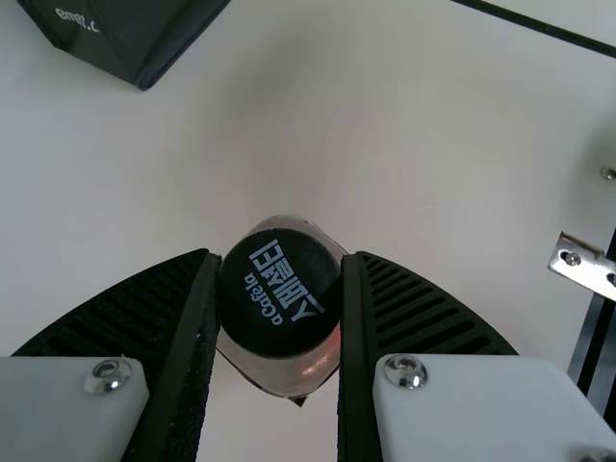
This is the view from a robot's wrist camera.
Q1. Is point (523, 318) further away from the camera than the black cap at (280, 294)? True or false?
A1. true

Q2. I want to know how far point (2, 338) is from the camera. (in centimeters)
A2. Estimated at 30.8 centimeters.

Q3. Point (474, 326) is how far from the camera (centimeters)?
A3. It's about 8.6 centimeters away.

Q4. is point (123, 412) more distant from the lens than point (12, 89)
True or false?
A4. false

